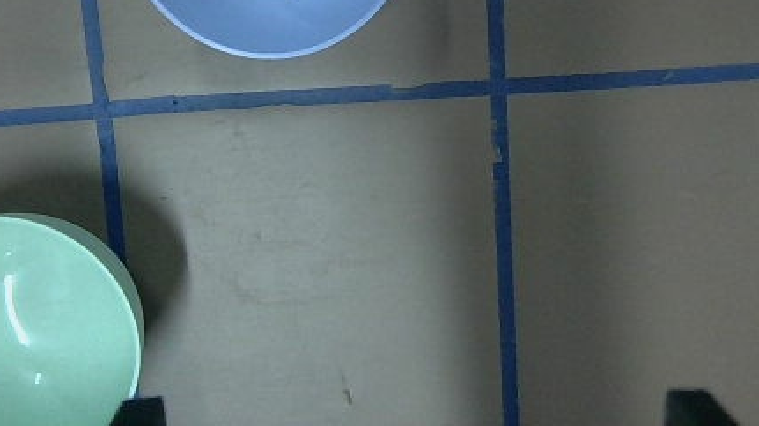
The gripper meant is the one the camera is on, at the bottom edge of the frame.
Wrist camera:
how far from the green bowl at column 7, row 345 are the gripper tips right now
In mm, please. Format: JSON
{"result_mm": 422}

